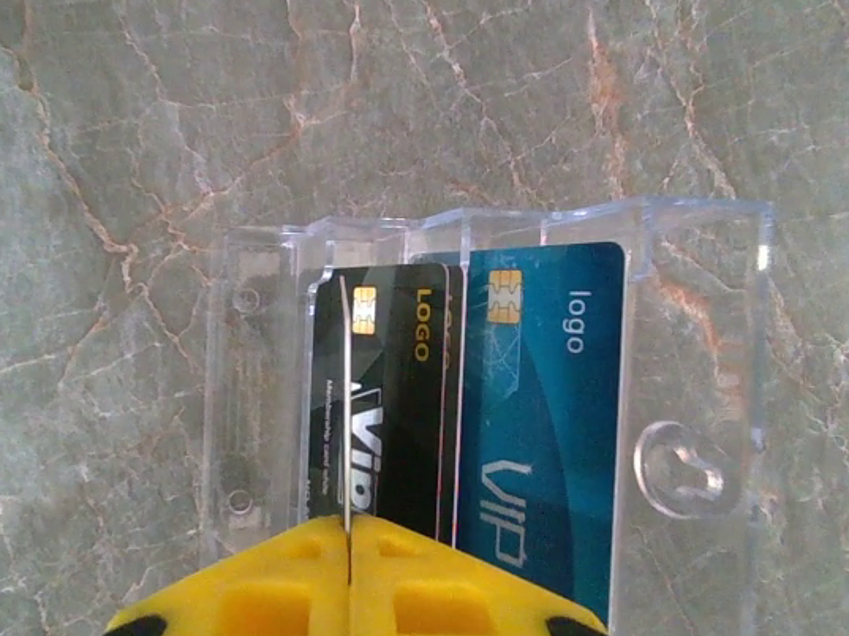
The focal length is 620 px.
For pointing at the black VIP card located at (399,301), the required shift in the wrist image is up.
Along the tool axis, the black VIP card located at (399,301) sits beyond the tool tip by 54 mm.
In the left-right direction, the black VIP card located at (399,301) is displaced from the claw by 9 mm to the right.
